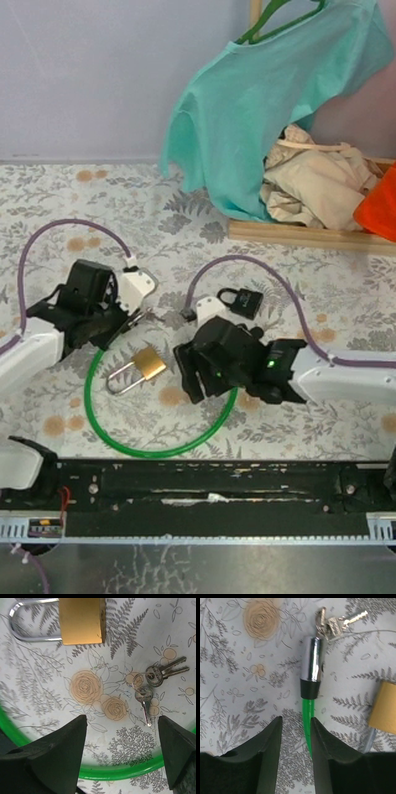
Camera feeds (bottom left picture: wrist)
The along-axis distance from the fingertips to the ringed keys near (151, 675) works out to 5 cm.
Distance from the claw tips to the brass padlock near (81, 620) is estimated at 11 cm.
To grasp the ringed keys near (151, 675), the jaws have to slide right.
